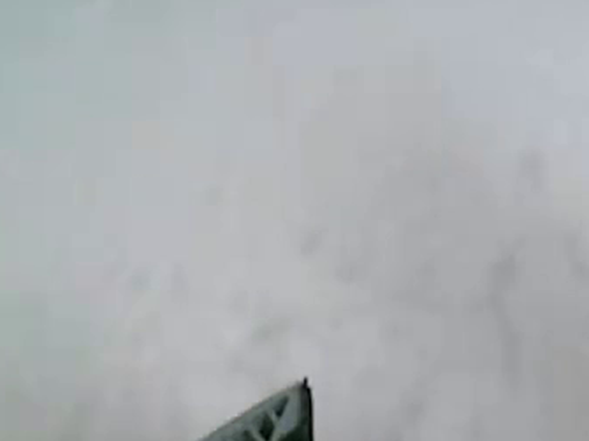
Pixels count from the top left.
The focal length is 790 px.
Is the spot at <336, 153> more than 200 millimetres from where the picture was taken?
yes
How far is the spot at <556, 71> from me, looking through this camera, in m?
about 0.264 metres
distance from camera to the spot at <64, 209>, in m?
about 0.280 metres
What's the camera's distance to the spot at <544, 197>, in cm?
about 23.5 centimetres
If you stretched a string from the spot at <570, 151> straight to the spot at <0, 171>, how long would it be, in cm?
about 20.0 centimetres
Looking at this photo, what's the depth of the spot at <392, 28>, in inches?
about 11.6 inches
